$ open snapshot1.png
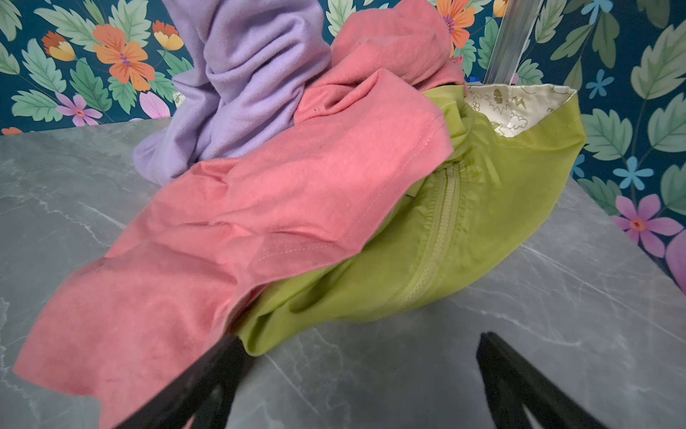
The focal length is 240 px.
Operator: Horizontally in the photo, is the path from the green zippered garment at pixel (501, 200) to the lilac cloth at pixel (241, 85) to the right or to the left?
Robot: left
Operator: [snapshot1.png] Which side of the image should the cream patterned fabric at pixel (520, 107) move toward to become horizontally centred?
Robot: left
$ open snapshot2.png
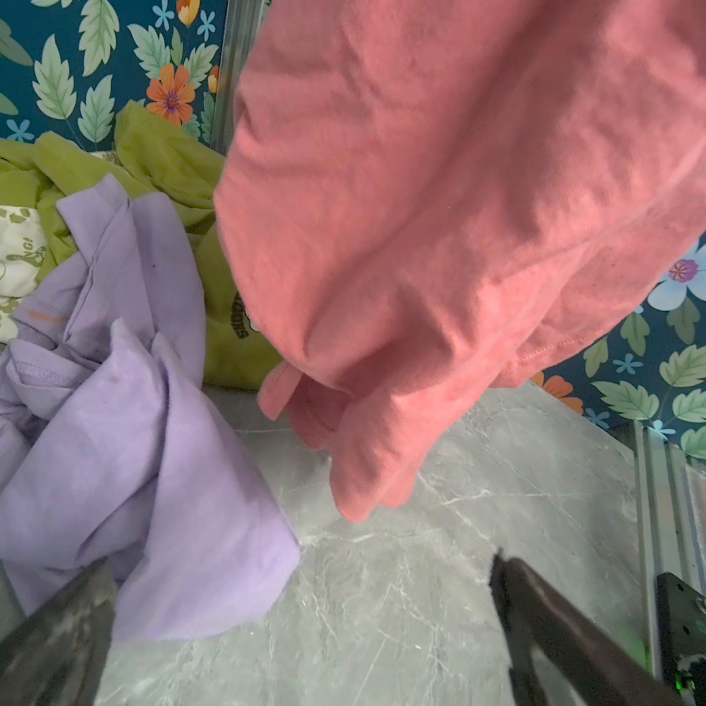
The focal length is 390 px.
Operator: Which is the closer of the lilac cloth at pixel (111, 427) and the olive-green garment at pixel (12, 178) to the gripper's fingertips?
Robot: the lilac cloth
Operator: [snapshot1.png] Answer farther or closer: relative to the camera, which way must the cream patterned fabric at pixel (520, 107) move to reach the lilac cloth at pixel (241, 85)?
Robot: closer
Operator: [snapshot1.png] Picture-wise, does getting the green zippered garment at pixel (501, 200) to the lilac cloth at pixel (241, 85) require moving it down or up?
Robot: up
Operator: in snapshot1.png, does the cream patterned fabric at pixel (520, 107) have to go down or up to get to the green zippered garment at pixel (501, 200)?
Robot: down
